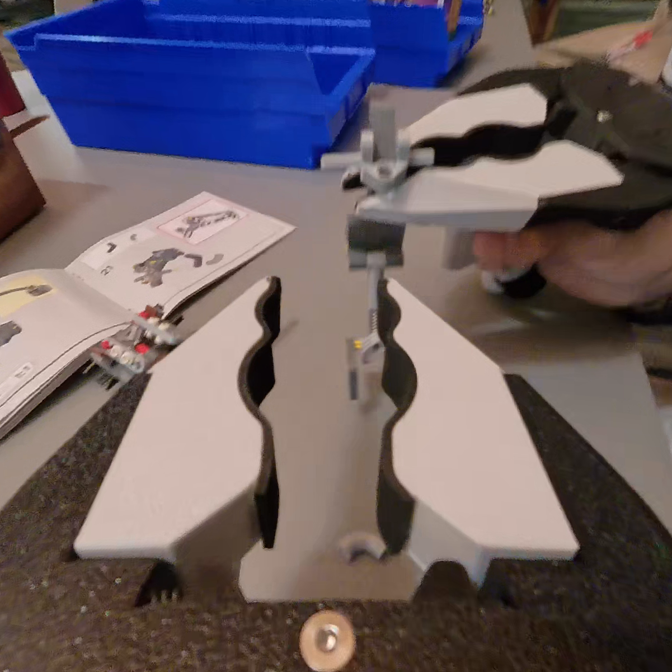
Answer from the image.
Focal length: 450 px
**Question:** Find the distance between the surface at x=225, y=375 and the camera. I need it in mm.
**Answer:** Roughly 94 mm.

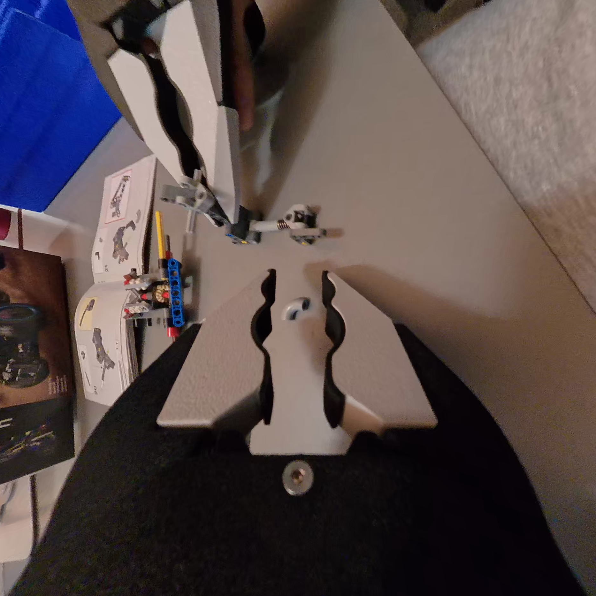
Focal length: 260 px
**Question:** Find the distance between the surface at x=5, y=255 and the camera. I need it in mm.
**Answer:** Roughly 306 mm.

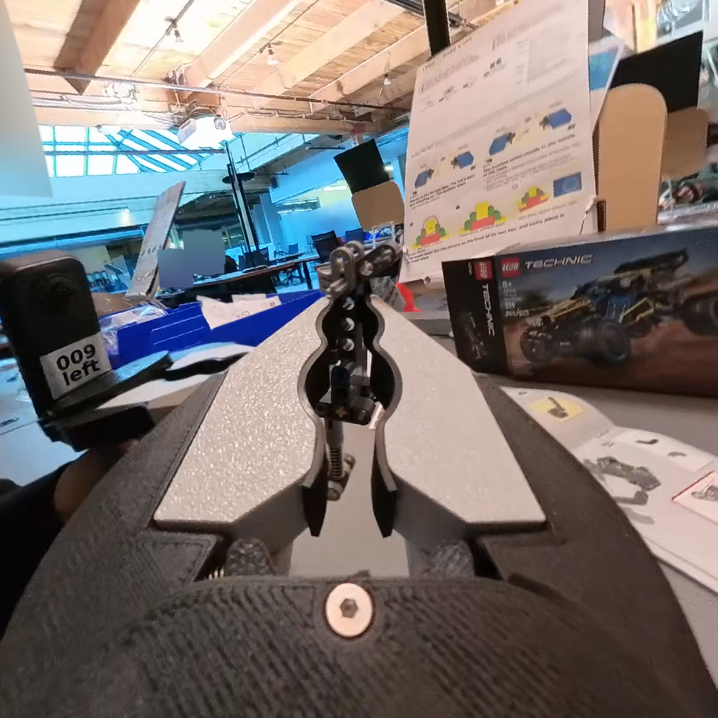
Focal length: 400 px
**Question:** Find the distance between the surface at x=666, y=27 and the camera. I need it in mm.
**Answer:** Roughly 4749 mm.

